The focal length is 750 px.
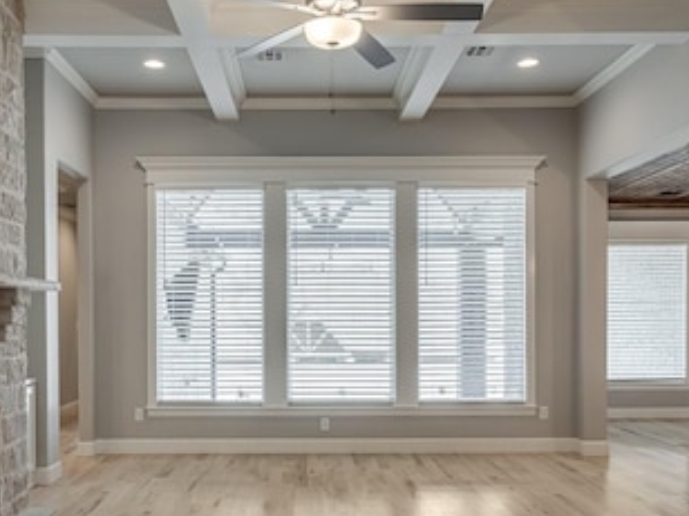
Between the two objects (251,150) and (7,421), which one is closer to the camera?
(7,421)

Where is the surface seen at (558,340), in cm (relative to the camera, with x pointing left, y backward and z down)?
(-209, -728, 82)

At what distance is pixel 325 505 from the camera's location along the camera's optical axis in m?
5.05

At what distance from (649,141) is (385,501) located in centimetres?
342

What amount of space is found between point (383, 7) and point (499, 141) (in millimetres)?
3634

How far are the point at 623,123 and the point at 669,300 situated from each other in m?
4.20

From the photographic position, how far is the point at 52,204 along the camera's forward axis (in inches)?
236

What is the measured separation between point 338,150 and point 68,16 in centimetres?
291

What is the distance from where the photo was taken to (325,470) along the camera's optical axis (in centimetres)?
625

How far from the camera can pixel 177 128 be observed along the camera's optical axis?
24.2 ft

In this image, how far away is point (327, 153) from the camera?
738 centimetres

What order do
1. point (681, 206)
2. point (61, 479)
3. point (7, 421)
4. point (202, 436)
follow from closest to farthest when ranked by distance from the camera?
point (7, 421) → point (61, 479) → point (202, 436) → point (681, 206)

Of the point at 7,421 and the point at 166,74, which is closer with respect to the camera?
the point at 7,421

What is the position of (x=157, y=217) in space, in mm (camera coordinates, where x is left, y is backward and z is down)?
(1792, -7284, -366)

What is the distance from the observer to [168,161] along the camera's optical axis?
23.9ft

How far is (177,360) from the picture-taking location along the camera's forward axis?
7.17 metres

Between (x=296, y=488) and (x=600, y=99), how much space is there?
4347 millimetres

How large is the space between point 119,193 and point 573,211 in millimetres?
4394

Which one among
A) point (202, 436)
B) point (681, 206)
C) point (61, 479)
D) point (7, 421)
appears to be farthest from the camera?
point (681, 206)

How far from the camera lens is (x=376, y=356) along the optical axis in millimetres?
7234

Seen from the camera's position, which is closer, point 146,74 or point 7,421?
point 7,421

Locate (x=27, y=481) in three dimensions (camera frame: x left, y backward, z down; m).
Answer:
(2.14, -4.97, 1.52)

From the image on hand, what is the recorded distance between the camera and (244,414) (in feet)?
23.4
